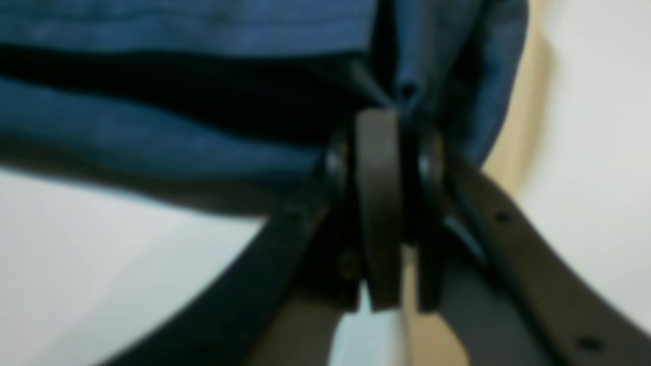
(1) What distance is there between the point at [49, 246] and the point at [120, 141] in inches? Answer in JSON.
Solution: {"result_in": 1.3}
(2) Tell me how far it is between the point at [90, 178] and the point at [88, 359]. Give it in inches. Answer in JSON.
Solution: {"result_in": 1.7}
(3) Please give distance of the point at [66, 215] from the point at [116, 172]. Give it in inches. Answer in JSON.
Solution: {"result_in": 0.7}
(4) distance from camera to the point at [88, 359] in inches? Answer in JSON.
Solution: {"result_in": 4.9}
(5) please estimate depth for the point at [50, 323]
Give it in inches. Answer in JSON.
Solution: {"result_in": 5.0}
